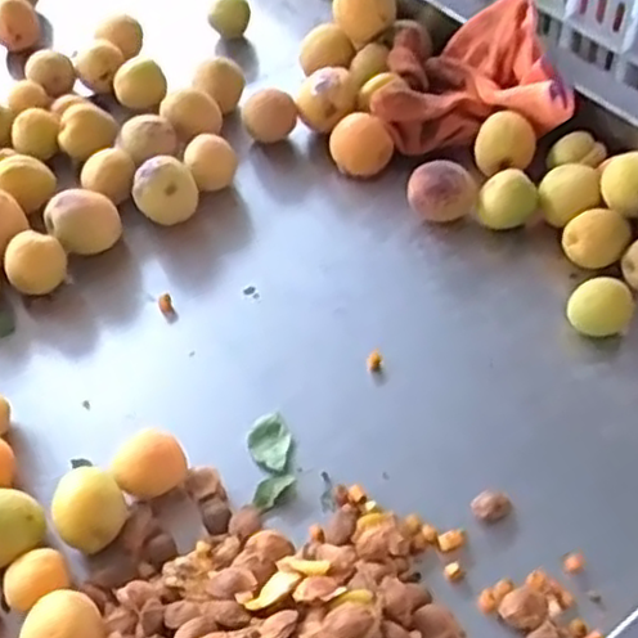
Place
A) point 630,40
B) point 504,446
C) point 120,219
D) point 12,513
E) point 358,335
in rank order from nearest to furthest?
1. point 12,513
2. point 504,446
3. point 358,335
4. point 120,219
5. point 630,40

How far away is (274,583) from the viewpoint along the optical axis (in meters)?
0.452

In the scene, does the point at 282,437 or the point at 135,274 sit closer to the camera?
the point at 282,437

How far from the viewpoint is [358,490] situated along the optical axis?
50.4cm

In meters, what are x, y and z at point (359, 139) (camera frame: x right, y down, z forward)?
(0.030, -0.134, 0.675)

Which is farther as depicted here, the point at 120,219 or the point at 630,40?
the point at 630,40

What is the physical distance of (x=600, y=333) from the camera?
1.877ft

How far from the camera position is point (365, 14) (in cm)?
73.2

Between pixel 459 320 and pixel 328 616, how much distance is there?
0.242 meters

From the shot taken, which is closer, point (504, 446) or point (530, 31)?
point (504, 446)

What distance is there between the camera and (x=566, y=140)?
0.648 meters

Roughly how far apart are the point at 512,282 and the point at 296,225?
0.182 metres

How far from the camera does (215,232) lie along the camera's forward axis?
693 millimetres

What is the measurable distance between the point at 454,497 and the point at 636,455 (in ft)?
0.367

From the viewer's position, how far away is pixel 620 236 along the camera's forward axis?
0.590 metres

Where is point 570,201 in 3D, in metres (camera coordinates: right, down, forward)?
(0.171, -0.079, 0.612)

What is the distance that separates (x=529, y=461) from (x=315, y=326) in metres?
0.165

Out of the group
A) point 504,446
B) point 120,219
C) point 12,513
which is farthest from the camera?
point 120,219

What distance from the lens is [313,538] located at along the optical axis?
484 millimetres

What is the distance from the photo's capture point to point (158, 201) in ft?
2.072

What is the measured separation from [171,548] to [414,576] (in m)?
0.137

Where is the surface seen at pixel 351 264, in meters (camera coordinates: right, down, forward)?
(0.023, -0.038, 0.624)

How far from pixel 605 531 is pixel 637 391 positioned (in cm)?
10.3
